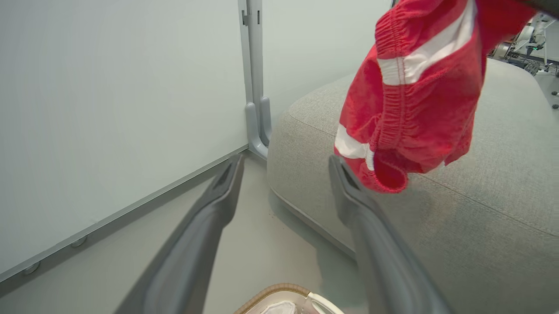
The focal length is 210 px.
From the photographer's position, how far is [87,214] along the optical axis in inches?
20.45

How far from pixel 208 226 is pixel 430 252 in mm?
390

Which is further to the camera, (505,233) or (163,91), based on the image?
(163,91)

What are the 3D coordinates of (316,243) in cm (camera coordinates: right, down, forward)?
(10.4, 22.4, 60.1)

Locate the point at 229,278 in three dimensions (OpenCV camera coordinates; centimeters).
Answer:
(-12.9, 28.4, 52.2)

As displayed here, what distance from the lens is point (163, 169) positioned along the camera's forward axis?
2.032ft

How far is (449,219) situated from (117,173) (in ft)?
2.337

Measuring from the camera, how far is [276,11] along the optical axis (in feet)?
2.127

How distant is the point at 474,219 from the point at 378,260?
33.3 centimetres

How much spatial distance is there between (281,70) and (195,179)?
20.43 inches

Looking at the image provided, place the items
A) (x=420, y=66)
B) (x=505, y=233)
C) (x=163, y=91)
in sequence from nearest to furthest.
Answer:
(x=420, y=66)
(x=505, y=233)
(x=163, y=91)

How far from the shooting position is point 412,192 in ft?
1.086

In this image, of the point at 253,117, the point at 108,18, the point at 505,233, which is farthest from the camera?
the point at 253,117

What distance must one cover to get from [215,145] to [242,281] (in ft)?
1.414

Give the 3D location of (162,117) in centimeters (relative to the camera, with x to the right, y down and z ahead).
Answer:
(-31.3, -12.7, 55.1)

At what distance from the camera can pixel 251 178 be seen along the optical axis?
798 millimetres

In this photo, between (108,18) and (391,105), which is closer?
(391,105)

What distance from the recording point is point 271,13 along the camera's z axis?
638 millimetres

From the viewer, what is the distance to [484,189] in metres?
0.291

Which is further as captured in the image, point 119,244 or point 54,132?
point 119,244

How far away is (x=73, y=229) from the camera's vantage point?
509 millimetres

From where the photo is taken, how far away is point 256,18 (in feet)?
2.013

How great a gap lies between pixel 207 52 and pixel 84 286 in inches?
26.36
